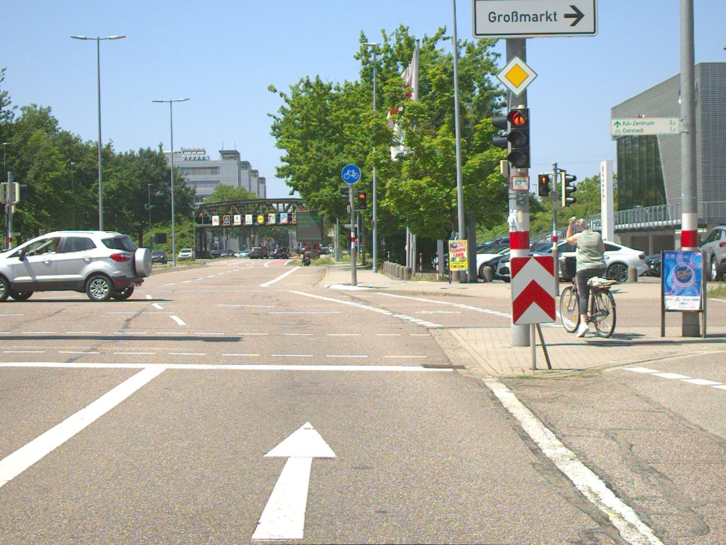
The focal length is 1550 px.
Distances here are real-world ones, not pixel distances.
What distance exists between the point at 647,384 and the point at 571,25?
6478mm

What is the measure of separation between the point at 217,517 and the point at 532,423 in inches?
200

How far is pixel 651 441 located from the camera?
39.7 feet

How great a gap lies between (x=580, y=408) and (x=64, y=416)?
4.62 m

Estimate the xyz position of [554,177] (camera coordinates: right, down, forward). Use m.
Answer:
(4.72, -2.33, 38.31)

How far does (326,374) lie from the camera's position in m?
17.4

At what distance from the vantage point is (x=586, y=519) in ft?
28.6

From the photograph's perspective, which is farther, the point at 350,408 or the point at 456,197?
the point at 456,197

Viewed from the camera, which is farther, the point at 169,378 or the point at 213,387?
the point at 169,378

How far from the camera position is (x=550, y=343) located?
71.0 ft

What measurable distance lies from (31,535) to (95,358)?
35.8ft

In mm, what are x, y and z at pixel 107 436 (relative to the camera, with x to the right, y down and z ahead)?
(-1950, 1244, 11899)

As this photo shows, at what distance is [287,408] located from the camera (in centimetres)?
1400

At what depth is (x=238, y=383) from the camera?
638 inches

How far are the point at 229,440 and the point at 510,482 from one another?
105 inches

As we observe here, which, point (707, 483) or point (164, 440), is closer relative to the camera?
point (707, 483)

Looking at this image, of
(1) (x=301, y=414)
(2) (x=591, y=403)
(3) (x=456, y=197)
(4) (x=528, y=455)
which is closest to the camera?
(4) (x=528, y=455)

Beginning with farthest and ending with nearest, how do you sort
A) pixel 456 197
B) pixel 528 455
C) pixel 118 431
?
pixel 456 197 → pixel 118 431 → pixel 528 455

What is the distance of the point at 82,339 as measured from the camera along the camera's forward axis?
72.9 ft

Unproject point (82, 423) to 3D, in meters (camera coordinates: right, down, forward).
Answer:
(-2.27, 1.22, 12.63)

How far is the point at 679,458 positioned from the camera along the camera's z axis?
11.2 m

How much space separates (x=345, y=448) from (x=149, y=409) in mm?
3077

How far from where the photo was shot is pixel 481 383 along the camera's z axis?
16408 millimetres
